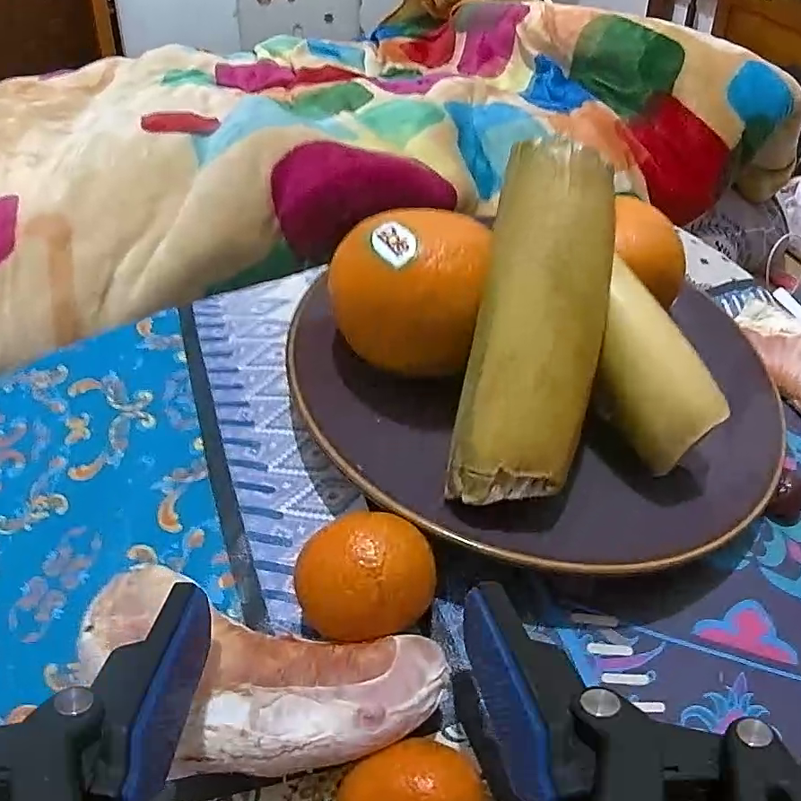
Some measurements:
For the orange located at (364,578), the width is 1.4 inches.
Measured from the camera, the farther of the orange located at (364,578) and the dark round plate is the dark round plate.
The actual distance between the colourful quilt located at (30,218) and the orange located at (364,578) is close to 16.8 inches.
